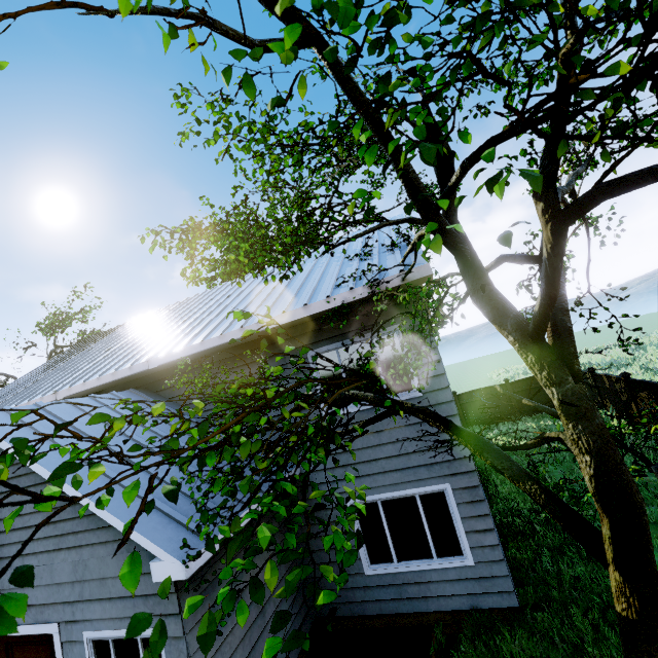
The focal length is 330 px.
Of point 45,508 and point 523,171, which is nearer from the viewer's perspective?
point 523,171

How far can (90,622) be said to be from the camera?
4406 millimetres

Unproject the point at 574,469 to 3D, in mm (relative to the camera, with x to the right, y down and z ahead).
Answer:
(7511, 4299, 10078)

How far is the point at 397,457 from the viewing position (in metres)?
6.21

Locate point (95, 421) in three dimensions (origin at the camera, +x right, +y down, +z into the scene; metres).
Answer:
(-0.84, 0.33, 1.18)

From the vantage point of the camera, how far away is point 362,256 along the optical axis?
7961mm

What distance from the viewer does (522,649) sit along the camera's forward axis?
16.5 ft

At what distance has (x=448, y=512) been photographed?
5.94m

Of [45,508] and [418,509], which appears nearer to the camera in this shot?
[45,508]

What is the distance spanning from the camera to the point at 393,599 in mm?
6113

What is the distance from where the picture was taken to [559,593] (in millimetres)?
5715

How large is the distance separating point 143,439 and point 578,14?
22.6 ft

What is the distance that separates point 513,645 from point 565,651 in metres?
0.69

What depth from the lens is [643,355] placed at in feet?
76.9

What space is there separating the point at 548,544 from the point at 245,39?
9633 millimetres

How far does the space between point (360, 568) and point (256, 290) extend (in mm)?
7079

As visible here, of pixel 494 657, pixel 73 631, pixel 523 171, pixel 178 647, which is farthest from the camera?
pixel 494 657

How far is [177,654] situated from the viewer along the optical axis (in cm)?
396

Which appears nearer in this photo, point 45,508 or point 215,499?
point 45,508

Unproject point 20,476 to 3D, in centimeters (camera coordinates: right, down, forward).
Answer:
(-468, 224, 499)

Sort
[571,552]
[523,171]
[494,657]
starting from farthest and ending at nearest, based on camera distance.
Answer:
[571,552]
[494,657]
[523,171]

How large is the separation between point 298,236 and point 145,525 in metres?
3.96

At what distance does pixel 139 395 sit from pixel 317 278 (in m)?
4.87
